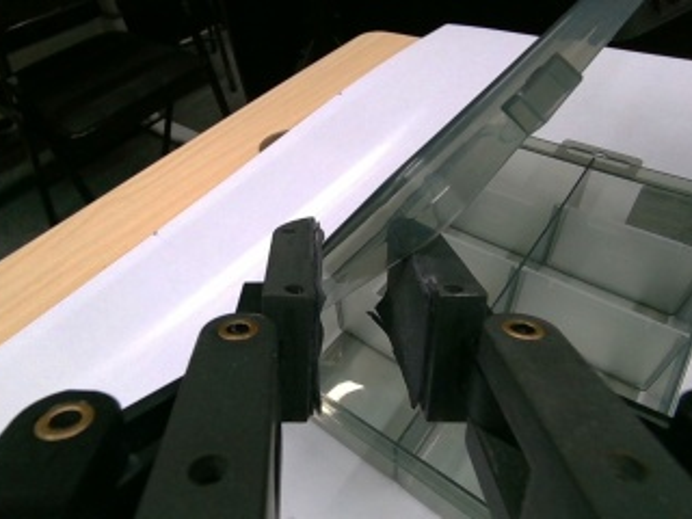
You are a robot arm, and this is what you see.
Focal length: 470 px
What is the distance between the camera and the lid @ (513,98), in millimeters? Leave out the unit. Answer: 105
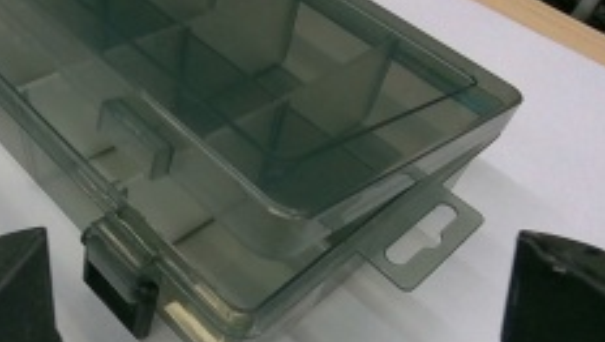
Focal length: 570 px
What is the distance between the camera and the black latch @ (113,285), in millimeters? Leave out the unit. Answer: 145
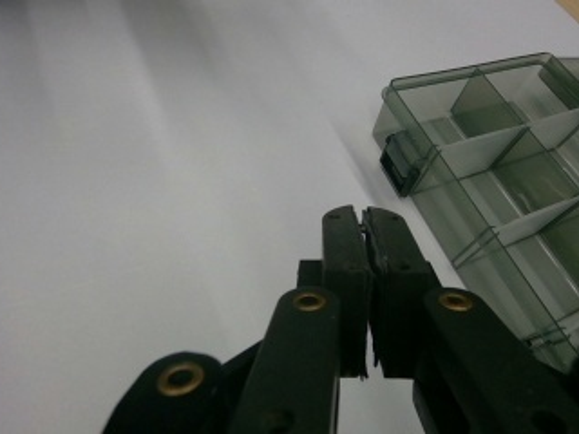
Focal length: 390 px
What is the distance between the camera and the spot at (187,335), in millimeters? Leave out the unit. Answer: 172
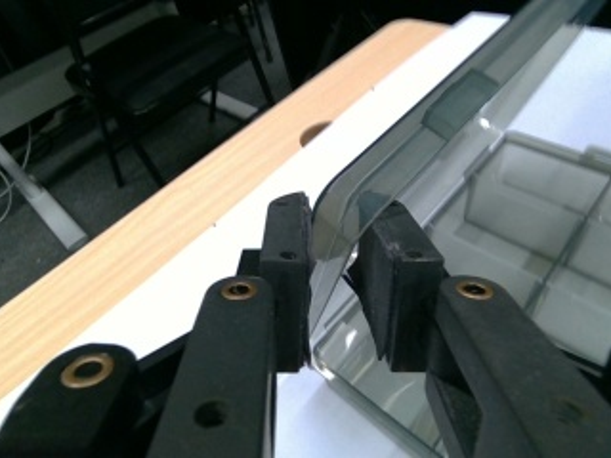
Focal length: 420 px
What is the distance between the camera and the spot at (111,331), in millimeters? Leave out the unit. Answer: 269
